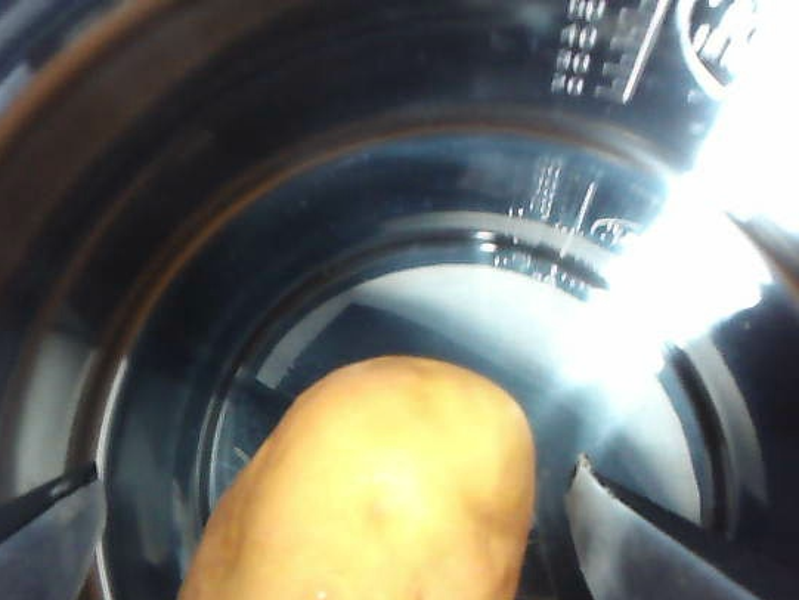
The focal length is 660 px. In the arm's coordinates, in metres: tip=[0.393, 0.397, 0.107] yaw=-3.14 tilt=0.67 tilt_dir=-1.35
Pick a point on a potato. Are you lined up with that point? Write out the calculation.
Potato: pixel (365, 532)
Spot straight below the gripper: (337, 481)
Error right in the image ≈ 0.009 m
Error up in the image ≈ -0.010 m
Image right, in the arm's axes = (cos(yaw), sin(yaw)) = (cos(-3.14), sin(-3.14)) = (-1.000, -0.002)
Image up, in the arm's axes = (-sin(yaw), cos(yaw)) = (0.002, -1.000)
Move = error right × image right + error up × image up = 0.009 × (-1.000, -0.002) + (-0.010) × (0.002, -1.000) = (-0.009, 0.010) m
New position = tip + move = (0.393, 0.397) + (-0.009, 0.010) = (0.384, 0.407) m
Distance to move = √((-0.009)² + 0.010²) = 0.013 m
Lined up (within 0.02 m)? 0.013 < 0.02, so yes
